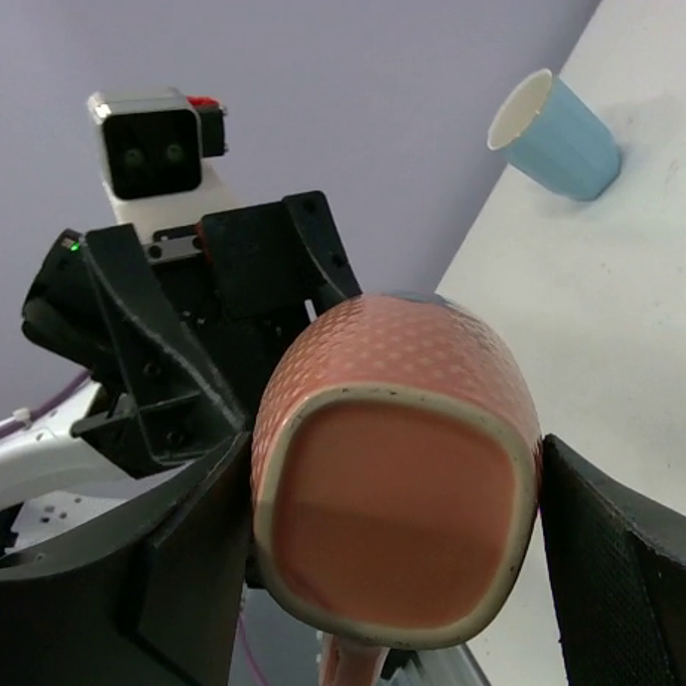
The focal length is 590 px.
the light blue cup long side: 12.6 cm
closest to lens, the salmon pink mug or the light blue cup: The salmon pink mug
